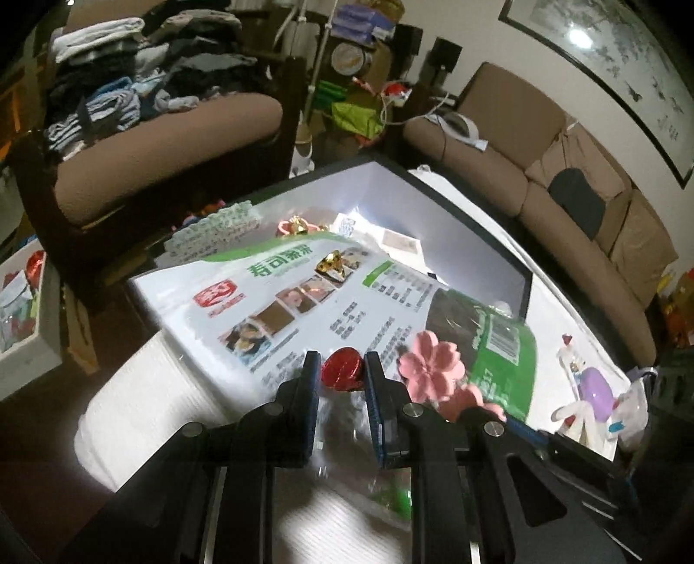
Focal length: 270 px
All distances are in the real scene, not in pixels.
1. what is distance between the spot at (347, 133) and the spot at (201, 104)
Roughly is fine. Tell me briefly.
Estimated: 36 inches.
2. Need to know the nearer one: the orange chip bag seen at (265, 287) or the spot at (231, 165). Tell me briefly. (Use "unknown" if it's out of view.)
unknown
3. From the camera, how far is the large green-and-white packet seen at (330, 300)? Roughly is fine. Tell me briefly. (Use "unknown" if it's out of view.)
Its depth is about 7 inches.
